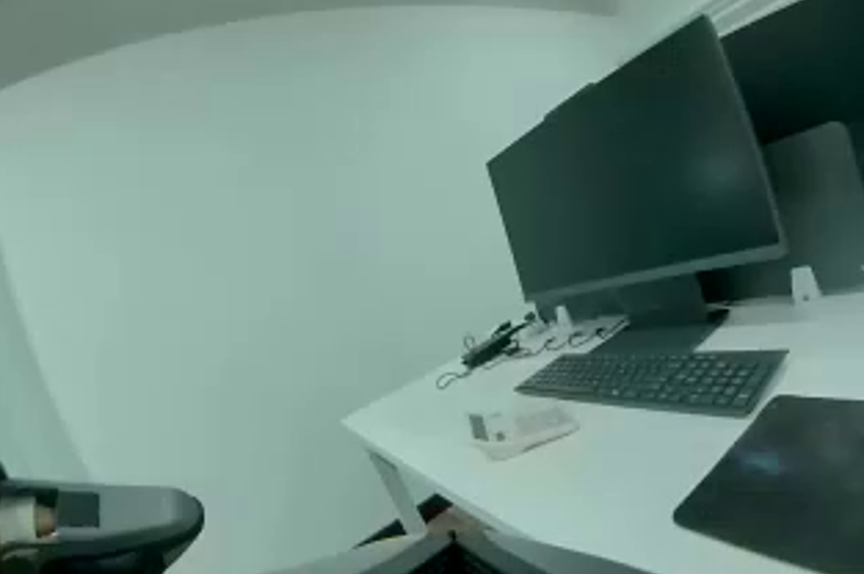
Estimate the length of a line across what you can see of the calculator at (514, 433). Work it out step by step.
Physical size ≈ 12.9 cm
Endpoints: (474, 437), (576, 427)
Apparent size = sqrt((576 - 474)^2 + (437 - 427)^2) = 102 px
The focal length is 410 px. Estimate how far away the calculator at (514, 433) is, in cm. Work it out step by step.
Depth = focal length * physical size / apparent size = 410 * 12.9 / 102 = 51.9 cm
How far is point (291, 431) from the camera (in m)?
1.493
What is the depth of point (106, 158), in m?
1.252
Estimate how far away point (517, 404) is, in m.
0.672
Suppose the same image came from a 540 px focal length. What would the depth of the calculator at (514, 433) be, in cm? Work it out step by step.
Depth = focal length * physical size / apparent size = 540 * 12.9 / 102 = 68.3 cm
